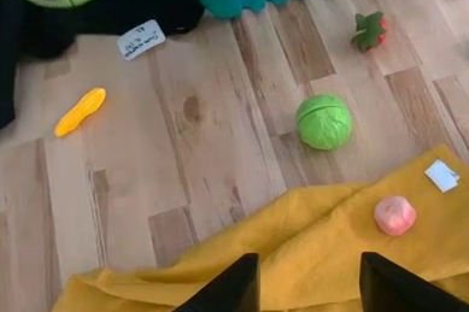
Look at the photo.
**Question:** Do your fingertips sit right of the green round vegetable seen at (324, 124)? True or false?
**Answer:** False.

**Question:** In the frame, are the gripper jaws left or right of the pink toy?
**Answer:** Left.

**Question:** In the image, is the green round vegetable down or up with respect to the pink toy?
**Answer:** Up.

